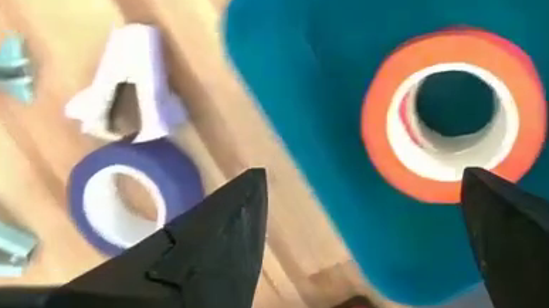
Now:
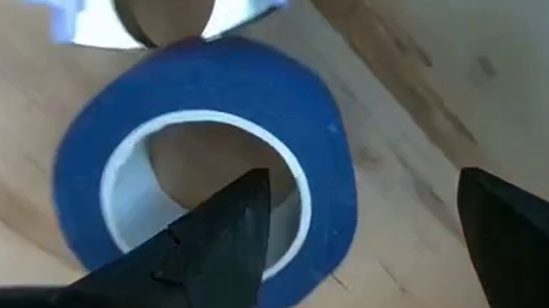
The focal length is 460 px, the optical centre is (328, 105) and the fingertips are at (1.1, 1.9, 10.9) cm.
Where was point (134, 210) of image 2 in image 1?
[96, 201]
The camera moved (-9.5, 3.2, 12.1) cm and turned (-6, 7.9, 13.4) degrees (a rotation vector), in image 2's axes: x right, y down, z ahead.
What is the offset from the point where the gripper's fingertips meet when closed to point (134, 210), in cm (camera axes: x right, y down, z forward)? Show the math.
Match in image 1: (96, 201)
Lens distortion: small
Corrected for the turn = (96, 201) rotated by (6, -7.9, -13.4) degrees = (43, 219)
Parallax in x = 43 - 134 = -91 px
Pixels from centre = 43 - 328 = -285 px
Depth = (focal length * move right - pixels from centre * move ahead) / parallax = (460 * (-9.5) - (-285) * 12.1) / (-91) = (-4370 - (-3448.5)) / (-91) = -921.5 / (-91) = 10.1 cm
Right of the camera = (x - centre x) * depth / focal length = (134 - 328) * 10.1 / 460 = -4.3 cm
Down from the camera = (y - centre y) * depth / focal length = (210 - 105) * 10.1 / 460 = 2.3 cm
Offset = (right, down, depth) - fingertips = (-4.3, 2.3, 10.1) - (1.1, 1.9, 10.9) = (-5.4, 0.4, -0.8) cm
Would the fingertips close on that exact spot? no
